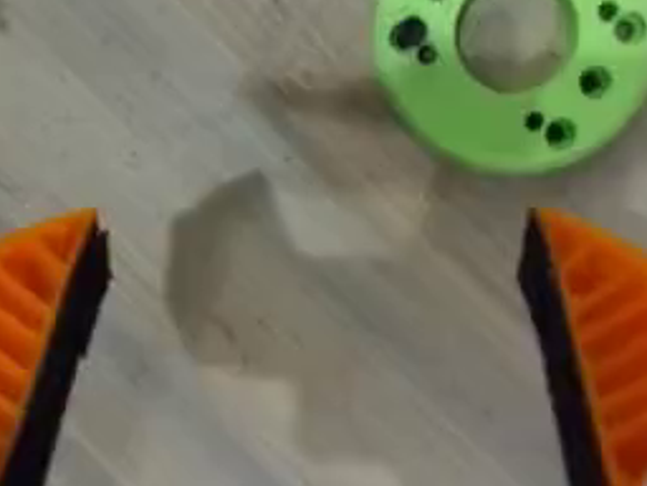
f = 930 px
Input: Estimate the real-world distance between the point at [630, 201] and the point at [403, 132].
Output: ~0.079 meters
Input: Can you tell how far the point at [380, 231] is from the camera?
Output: ~0.324 meters
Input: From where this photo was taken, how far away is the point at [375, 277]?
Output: ~0.326 meters
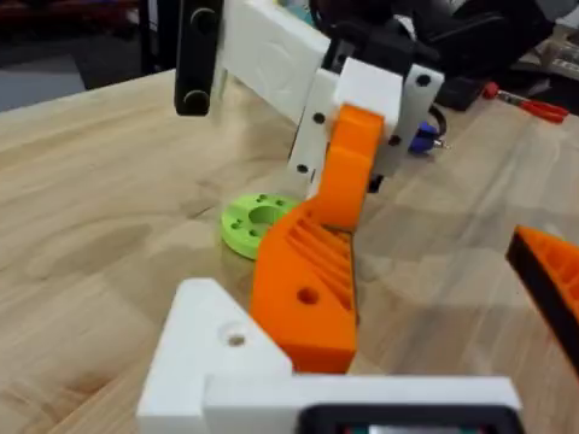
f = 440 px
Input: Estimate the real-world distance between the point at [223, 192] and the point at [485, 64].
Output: ~0.286 meters
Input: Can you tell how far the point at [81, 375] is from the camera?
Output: ~0.299 meters
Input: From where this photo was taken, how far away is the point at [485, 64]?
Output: ~0.352 meters
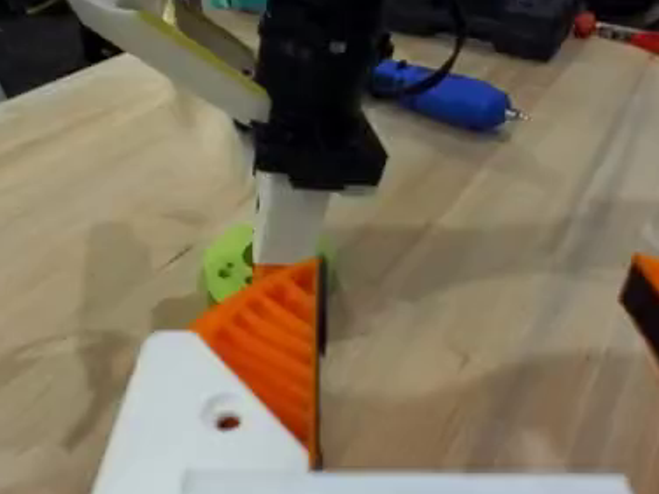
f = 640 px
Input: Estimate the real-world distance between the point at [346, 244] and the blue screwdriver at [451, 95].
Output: ~0.224 meters
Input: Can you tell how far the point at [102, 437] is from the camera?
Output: ~0.334 meters
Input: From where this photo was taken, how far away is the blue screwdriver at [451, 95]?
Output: ~0.611 meters
